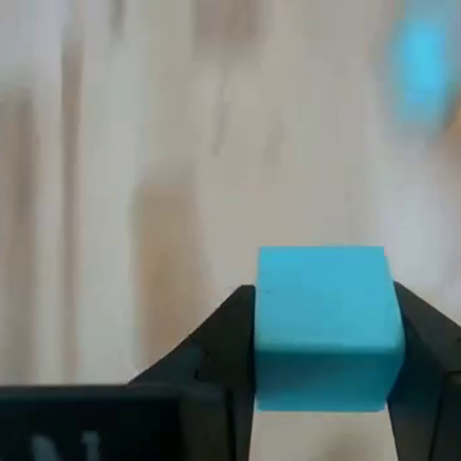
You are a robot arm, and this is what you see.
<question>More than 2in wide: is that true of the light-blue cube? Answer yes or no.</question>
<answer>No</answer>
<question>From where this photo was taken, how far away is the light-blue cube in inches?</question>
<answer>3.1in</answer>
